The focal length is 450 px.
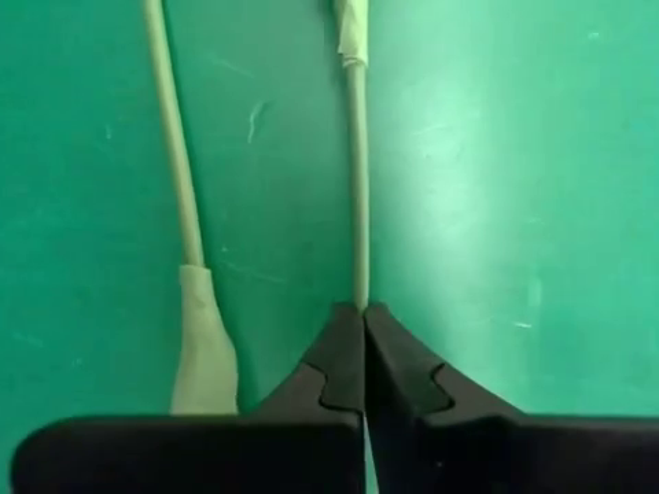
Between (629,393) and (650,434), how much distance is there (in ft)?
0.34

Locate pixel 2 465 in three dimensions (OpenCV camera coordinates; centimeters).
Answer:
(-9.6, 6.4, 12.6)

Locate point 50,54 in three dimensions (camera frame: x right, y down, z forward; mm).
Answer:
(-78, -54, 122)

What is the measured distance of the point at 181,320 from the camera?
0.12m

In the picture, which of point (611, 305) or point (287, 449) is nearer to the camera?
point (287, 449)

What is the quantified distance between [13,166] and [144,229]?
0.04 metres

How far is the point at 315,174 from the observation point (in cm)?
12.0

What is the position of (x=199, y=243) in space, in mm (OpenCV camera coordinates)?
(-35, -1, 121)

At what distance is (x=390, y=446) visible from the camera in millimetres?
75

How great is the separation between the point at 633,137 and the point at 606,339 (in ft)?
0.17

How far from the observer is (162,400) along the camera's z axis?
0.12 meters

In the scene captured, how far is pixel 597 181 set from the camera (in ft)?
0.38

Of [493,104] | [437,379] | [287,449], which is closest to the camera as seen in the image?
[287,449]

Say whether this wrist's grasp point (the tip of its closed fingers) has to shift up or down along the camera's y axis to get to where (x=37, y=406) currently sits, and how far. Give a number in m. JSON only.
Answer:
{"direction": "down", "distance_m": 0.027}

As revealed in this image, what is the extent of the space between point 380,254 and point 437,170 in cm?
2.7

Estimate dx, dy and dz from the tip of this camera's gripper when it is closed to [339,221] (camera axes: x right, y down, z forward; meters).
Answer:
(-0.005, -0.026, 0.011)

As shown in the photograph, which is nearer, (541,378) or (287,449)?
(287,449)

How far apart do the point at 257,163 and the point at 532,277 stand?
7.9 cm

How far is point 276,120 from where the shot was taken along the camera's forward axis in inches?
4.72

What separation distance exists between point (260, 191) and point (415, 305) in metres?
0.05

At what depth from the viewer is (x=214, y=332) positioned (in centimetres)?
11.9

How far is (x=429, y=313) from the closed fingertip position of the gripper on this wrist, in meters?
0.02

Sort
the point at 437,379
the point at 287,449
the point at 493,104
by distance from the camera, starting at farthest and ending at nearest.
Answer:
the point at 493,104 → the point at 437,379 → the point at 287,449

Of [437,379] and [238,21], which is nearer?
[437,379]

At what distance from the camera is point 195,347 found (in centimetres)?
11.9

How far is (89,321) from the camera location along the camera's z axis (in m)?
0.12

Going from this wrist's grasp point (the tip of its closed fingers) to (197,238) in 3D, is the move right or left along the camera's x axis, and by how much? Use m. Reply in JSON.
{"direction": "left", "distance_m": 0.044}
